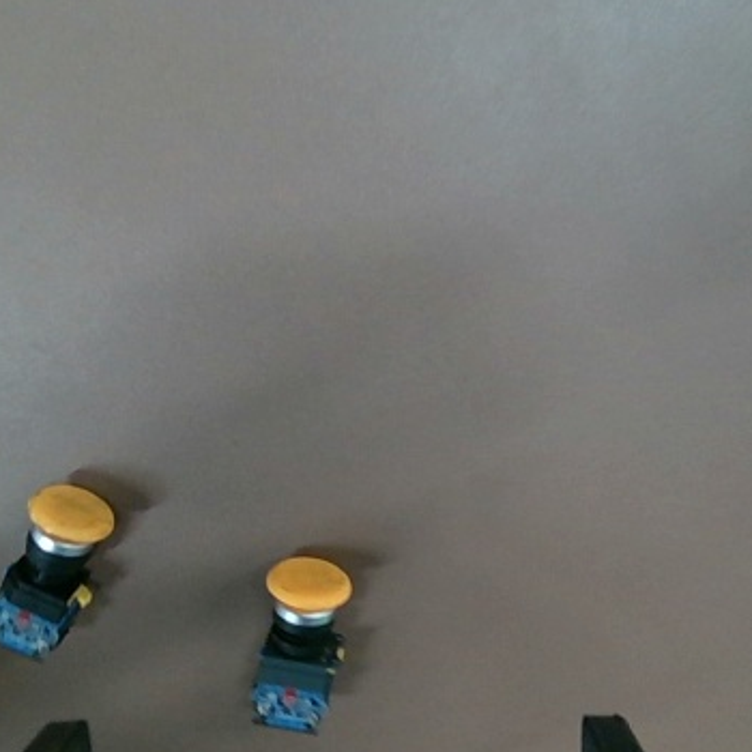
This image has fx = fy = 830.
Prompt: Looking at the image, how far left or right of the fingertips is the yellow button @ x=306, y=583, in meters?
Response: 0.027 m to the left

Prompt: Looking down the gripper's axis, how far ahead of the tips is the yellow button @ x=306, y=583, in meters?
Response: 0.216 m

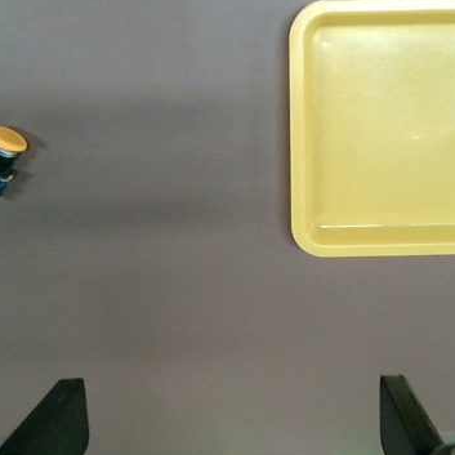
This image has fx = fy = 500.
Prompt: Looking at the image, how far left or right of the fingertips is the yellow tray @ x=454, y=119, in meters?
Response: 0.212 m to the right

Prompt: Looking down the gripper's axis, how far ahead of the tips is the yellow tray, in meters?
Response: 0.376 m

